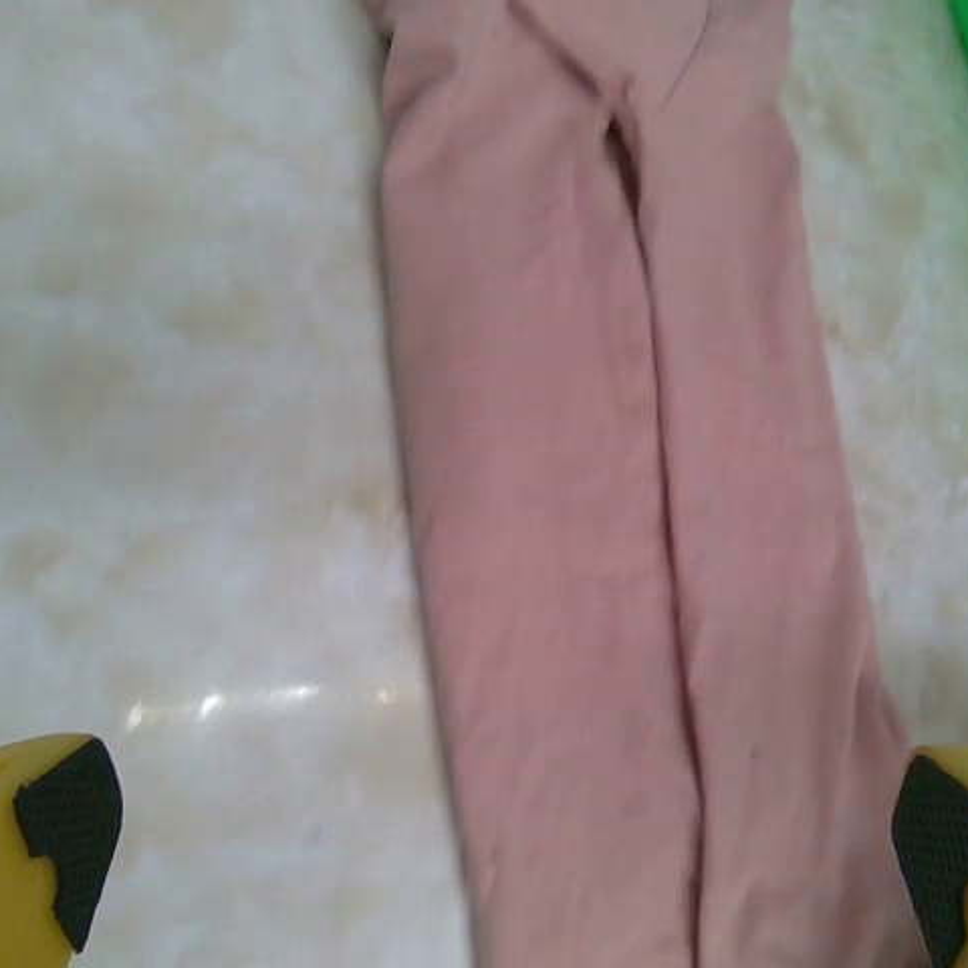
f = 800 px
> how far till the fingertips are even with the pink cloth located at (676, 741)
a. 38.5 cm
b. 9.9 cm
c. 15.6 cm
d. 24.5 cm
c.
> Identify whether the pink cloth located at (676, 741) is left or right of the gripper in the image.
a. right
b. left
a.
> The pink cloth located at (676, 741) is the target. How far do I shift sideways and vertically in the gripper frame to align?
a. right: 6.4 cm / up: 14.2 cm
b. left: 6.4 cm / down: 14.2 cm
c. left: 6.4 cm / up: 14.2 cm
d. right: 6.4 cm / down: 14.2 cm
d.
